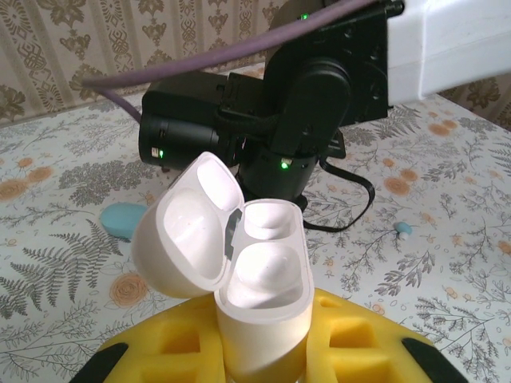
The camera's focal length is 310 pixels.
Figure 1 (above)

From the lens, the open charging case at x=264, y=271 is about 7.1 cm away.
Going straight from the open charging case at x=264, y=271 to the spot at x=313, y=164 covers 15.4 cm.
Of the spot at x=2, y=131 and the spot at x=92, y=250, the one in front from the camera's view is the spot at x=92, y=250.
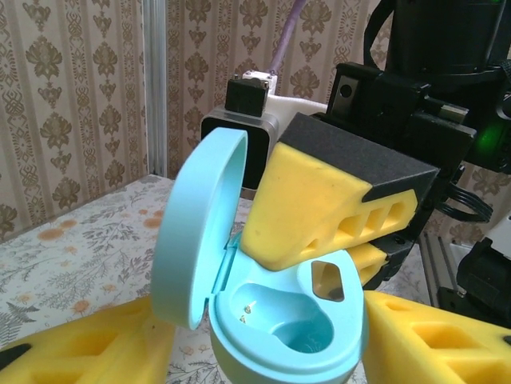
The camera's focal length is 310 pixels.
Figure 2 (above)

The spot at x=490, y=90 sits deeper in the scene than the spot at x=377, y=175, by 9.9 cm.
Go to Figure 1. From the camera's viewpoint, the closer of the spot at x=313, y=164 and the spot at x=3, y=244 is the spot at x=313, y=164.
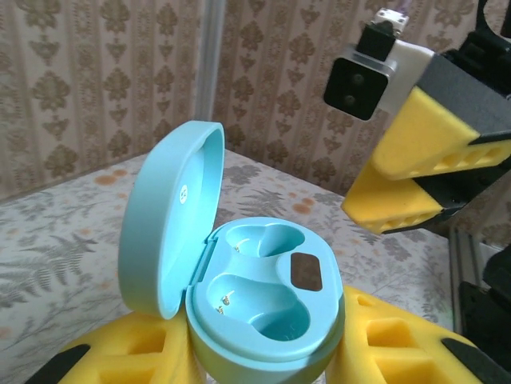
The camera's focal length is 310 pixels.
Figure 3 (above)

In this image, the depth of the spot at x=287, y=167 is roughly 88.2 cm.
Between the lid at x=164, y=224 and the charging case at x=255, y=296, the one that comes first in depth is the lid.
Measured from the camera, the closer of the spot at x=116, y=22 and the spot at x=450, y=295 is the spot at x=450, y=295.
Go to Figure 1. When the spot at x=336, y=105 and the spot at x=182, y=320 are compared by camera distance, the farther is the spot at x=336, y=105.
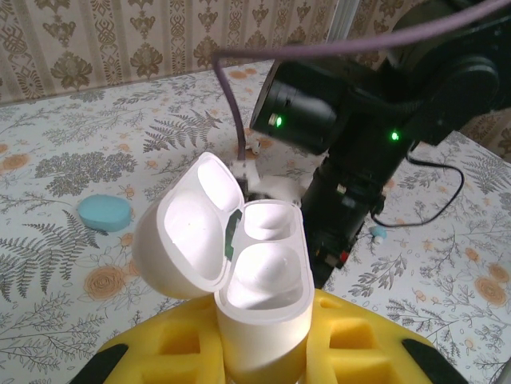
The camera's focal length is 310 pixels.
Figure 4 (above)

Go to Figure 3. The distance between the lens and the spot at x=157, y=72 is 74.7 cm.
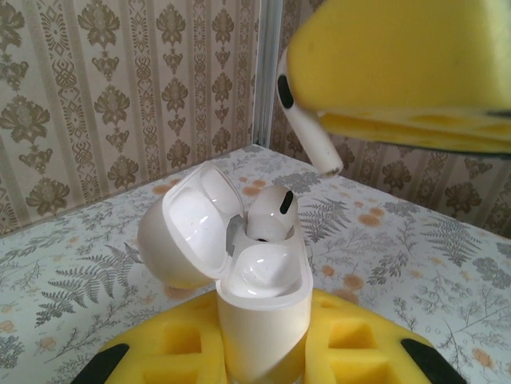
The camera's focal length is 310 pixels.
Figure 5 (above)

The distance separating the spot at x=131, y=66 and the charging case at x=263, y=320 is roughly 62.1 cm.
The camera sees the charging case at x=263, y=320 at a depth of 6.0 cm.
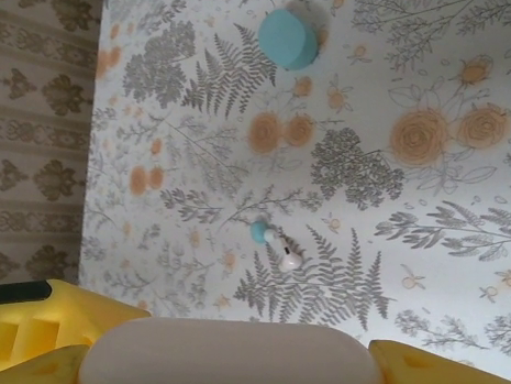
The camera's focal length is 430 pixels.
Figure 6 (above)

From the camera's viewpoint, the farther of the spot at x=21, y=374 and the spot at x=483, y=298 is the spot at x=483, y=298.
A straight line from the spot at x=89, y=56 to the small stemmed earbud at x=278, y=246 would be 53.4 cm long.
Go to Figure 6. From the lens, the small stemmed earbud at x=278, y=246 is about 39.4 cm away.
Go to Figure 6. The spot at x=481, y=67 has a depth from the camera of 29.5 cm.
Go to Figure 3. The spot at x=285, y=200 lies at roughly 69.1 cm from the camera.
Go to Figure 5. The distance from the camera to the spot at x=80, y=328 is 35.1 cm.
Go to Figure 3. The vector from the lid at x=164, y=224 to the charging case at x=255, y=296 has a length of 3.6 cm.
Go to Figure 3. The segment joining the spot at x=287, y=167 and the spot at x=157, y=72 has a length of 41.2 cm.
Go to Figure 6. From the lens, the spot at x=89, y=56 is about 72.5 cm away.
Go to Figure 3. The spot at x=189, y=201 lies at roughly 8.7 cm from the camera.
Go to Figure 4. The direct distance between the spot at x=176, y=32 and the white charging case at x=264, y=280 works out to 68.9 cm.
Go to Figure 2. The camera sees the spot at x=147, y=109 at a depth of 84.6 cm.
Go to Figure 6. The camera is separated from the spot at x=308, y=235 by 37.4 cm.
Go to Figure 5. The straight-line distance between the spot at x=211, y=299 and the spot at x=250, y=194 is 57.2 cm.
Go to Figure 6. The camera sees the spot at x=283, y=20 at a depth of 37.9 cm.
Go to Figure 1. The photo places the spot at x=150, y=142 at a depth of 20.5 cm.
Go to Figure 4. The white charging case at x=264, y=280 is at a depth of 7.2 cm.
